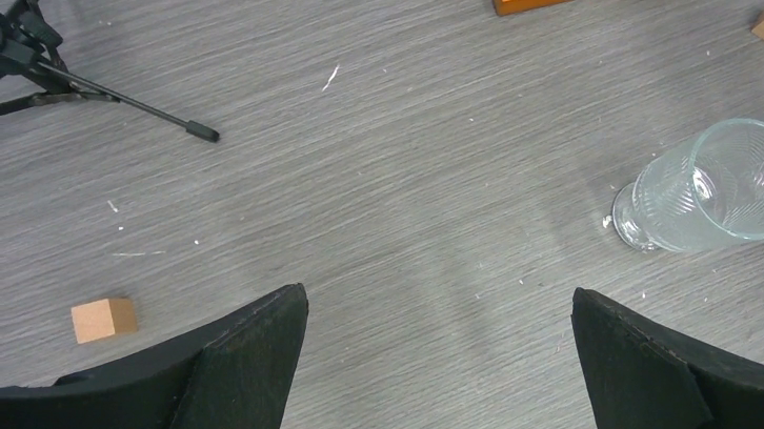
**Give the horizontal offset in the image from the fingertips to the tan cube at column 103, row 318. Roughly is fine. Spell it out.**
twenty-two centimetres left

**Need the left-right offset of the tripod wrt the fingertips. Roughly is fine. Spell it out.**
twenty-six centimetres left

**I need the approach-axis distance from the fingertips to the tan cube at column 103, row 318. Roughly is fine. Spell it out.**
seven centimetres

